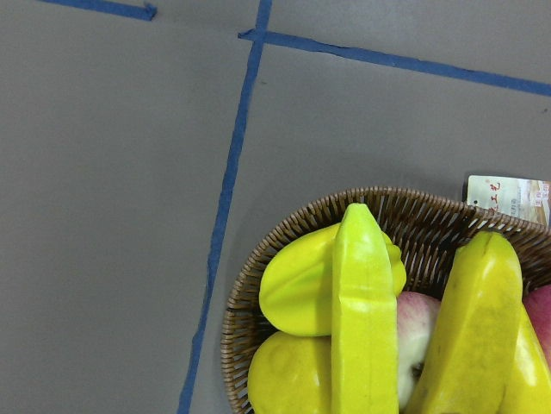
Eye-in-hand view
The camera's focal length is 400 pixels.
Q1. Where in the image can you see the basket?
A1. [422, 224]

Q2. What depth would a depth sensor at the camera report for point [198, 303]? [cm]
A2. 32.9 centimeters.

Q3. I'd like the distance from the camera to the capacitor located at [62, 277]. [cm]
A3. The camera can't see the capacitor from here.

